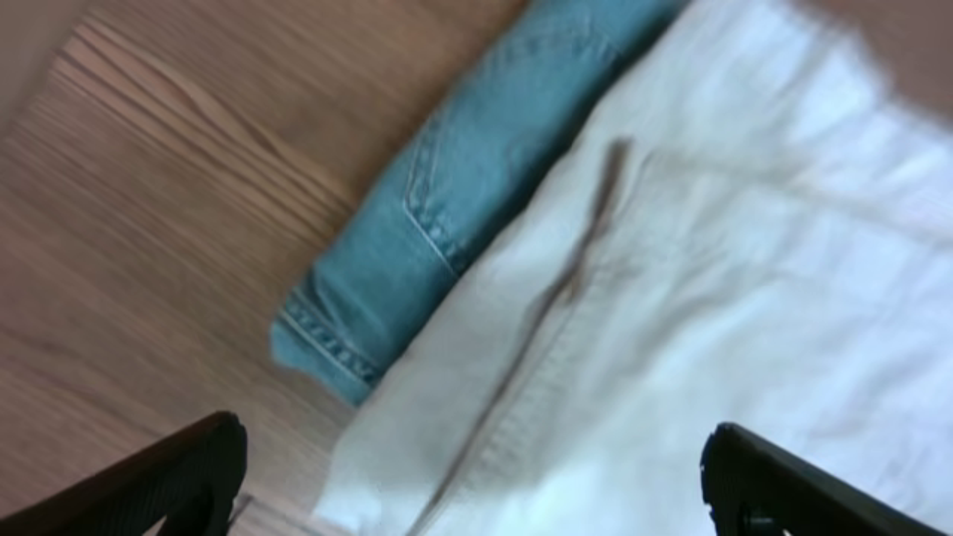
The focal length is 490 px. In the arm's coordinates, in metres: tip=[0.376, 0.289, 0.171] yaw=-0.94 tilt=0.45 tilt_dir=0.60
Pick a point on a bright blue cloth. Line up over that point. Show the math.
Bright blue cloth: pixel (457, 183)
Spot straight below the gripper: (471, 359)
Error right in the picture ≈ -0.007 m
Error up in the picture ≈ 0.067 m
Picture right, in the arm's axes = (cos(yaw), sin(yaw)) = (cos(-0.94), sin(-0.94)) = (0.590, -0.808)
Picture up, in the arm's axes = (-sin(yaw), cos(yaw)) = (0.808, 0.590)
Move = error right · picture right + error up · picture up = -0.007 · (0.590, -0.808) + 0.067 · (0.808, 0.590) = (0.050, 0.045) m
Target = tip + move = (0.376, 0.289) + (0.050, 0.045) = (0.426, 0.334) m
Length of the move = √(0.050² + 0.045²) = 0.067 m
Lined up before moving (within 0.02 m)? 0.067 ≥ 0.02, so no
